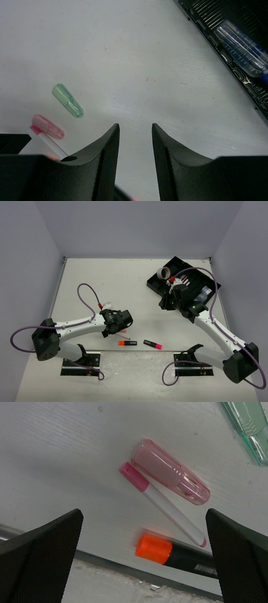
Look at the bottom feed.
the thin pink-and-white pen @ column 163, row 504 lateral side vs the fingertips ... right
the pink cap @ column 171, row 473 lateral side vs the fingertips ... right
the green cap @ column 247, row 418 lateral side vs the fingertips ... right
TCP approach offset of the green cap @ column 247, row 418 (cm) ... 8.8
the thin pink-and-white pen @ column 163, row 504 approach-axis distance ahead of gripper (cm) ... 4.9
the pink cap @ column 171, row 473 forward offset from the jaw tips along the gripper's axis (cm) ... 5.8
